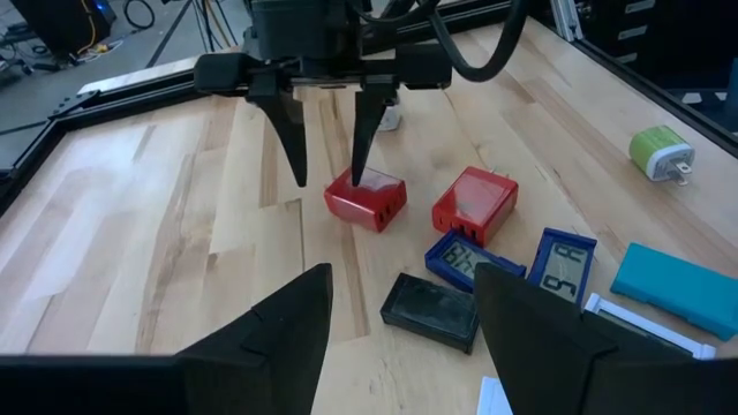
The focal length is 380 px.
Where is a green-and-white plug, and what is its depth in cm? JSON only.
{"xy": [661, 155], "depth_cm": 28.3}
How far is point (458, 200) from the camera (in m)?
0.29
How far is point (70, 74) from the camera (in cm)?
340.7
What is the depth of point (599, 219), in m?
0.28
